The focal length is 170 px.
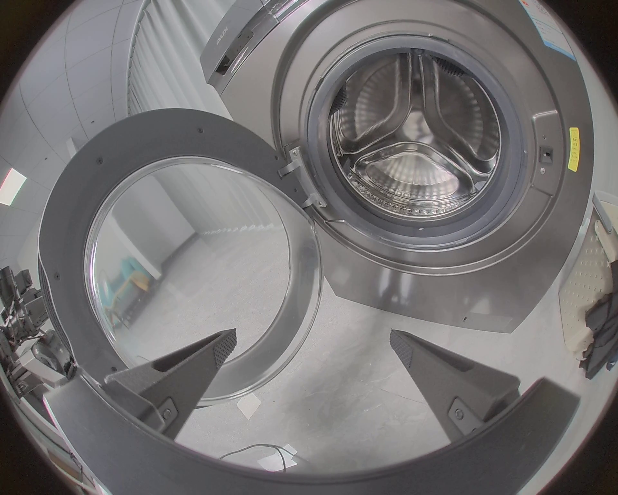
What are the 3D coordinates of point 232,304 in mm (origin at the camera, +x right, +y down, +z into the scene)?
(-450, 333, 901)

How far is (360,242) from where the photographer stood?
1.125 feet

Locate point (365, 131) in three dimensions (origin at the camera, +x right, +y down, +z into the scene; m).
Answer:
(0.170, -0.349, 0.430)

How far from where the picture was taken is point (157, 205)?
2.178m

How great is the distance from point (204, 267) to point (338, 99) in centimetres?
177.3

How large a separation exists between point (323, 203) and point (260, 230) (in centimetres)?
139.0

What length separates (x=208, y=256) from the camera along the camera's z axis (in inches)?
67.70

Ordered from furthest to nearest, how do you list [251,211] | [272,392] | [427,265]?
[251,211]
[272,392]
[427,265]

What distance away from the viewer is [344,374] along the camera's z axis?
406 millimetres

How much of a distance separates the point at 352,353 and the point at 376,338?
0.086m

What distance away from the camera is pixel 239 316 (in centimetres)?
79.6

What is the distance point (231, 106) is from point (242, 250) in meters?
1.284

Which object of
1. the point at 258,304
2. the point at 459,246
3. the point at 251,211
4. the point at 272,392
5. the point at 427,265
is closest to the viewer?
the point at 459,246

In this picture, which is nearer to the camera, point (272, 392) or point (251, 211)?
point (272, 392)

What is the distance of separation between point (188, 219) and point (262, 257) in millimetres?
2564

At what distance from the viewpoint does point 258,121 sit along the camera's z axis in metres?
0.259

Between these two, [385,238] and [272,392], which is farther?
[272,392]

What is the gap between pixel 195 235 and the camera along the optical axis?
286.2 cm

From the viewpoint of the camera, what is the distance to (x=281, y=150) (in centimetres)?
28.7

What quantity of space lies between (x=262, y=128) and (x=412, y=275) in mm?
411

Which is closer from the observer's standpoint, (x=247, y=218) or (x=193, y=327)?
(x=193, y=327)

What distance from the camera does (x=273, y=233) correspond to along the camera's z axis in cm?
139.3

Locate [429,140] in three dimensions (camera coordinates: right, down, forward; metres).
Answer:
(0.314, -0.279, 0.335)
